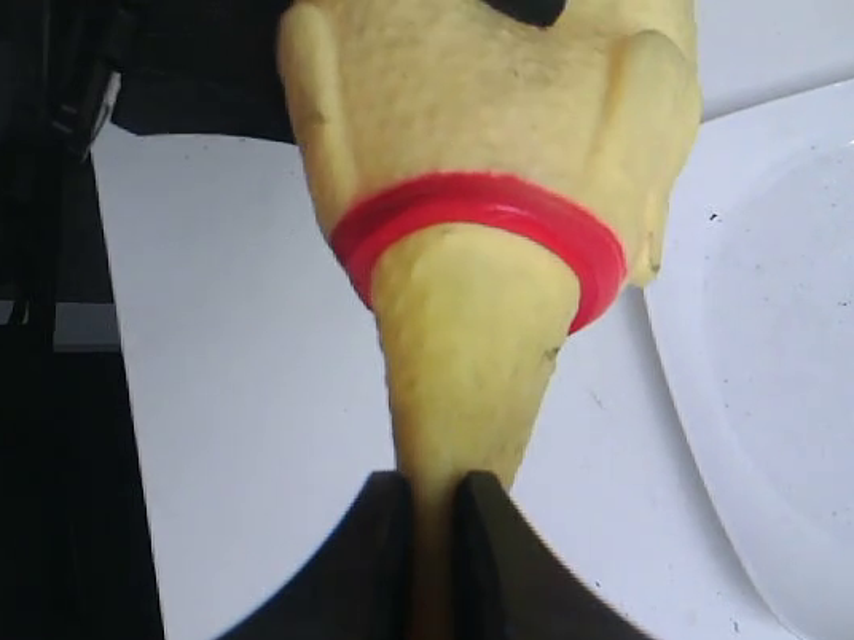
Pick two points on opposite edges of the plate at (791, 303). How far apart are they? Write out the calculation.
Actual span ~ 23.8 cm
Opposite edges: (790, 97), (790, 629)
Span in the image = 629 - 97 = 532 px
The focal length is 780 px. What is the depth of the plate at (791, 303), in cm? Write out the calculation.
Distance from the camera = focal length * actual span / span in the image = 780 * 23.8 / 532 = 34.9 cm
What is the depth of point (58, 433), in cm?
47.0
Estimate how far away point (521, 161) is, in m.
0.129
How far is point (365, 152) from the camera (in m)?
0.134
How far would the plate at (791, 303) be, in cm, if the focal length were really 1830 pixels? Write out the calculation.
Distance from the camera = focal length * actual span / span in the image = 1830 * 23.8 / 532 = 81.9 cm
